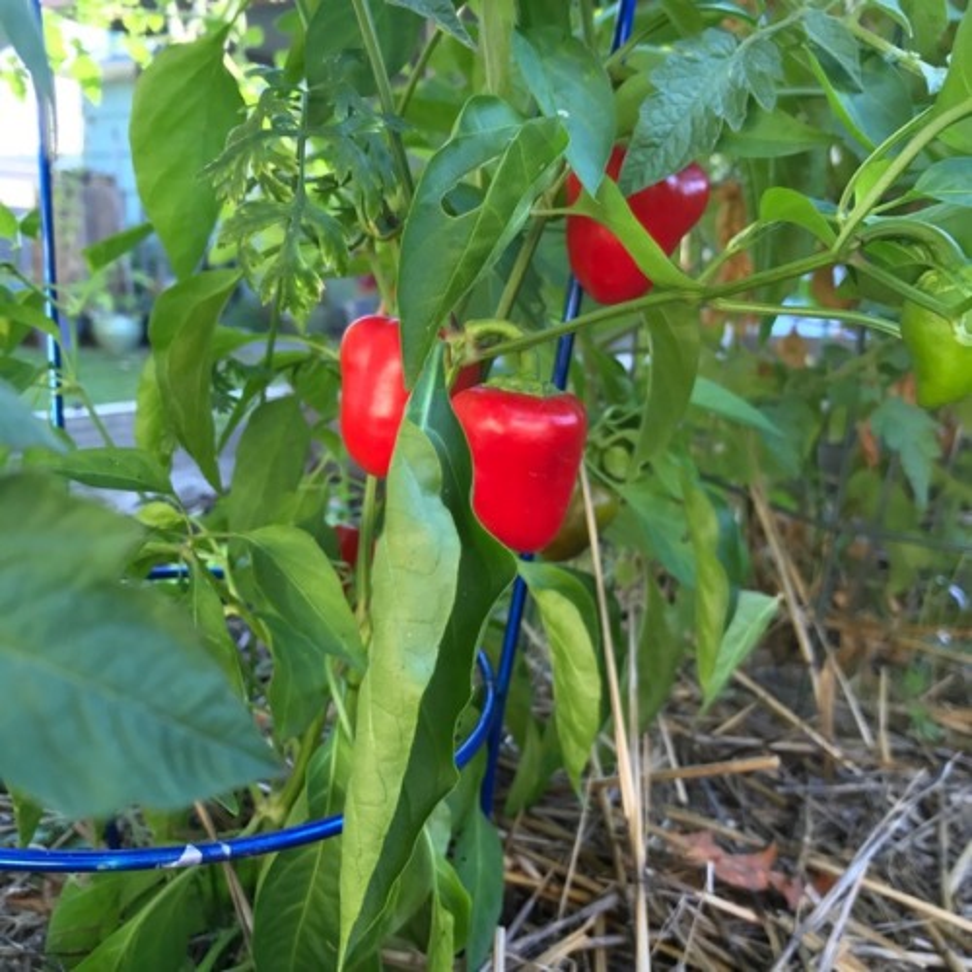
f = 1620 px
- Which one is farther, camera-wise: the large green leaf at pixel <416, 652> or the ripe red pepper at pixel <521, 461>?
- The ripe red pepper is further away.
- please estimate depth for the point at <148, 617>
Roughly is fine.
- The camera is 33 cm from the point at <148, 617>.
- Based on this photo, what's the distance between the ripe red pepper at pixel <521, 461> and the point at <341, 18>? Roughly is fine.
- It comes to 16 cm.
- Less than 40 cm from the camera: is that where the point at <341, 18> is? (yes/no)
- no
